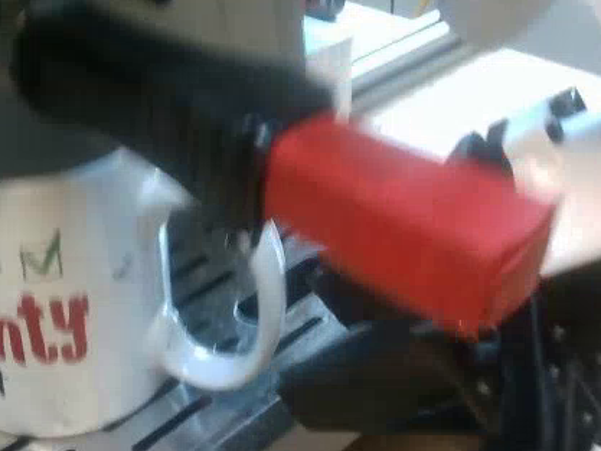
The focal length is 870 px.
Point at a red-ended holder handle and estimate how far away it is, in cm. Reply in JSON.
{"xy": [431, 234], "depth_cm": 13.4}
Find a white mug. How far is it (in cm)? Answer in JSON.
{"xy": [33, 219], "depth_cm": 23.8}
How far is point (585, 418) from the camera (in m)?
0.208
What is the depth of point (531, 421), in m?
0.194
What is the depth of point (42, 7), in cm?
19.1
